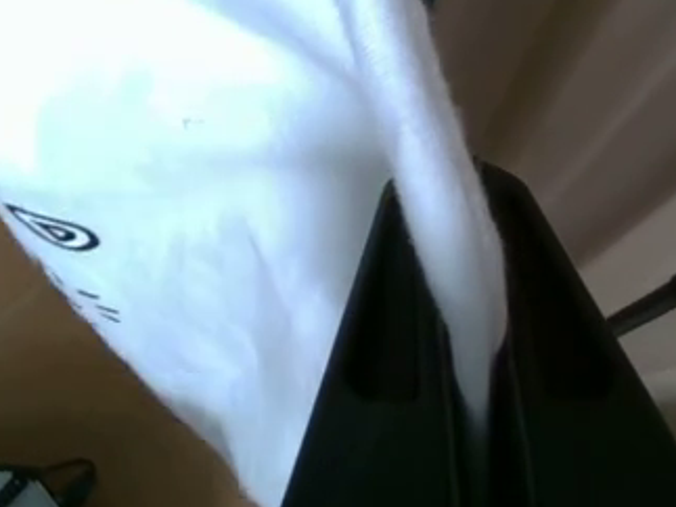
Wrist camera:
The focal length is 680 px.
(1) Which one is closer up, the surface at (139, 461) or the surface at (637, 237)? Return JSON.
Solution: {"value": "surface at (637, 237)"}
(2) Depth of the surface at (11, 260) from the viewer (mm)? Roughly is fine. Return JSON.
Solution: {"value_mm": 1261}
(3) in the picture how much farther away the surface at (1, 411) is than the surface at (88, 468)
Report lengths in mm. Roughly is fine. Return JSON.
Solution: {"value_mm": 212}
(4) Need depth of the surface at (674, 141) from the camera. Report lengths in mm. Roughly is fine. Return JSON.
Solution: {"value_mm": 752}
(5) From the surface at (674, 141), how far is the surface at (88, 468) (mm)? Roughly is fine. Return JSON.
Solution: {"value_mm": 868}
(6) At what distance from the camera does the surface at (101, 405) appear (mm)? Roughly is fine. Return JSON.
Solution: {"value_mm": 1198}
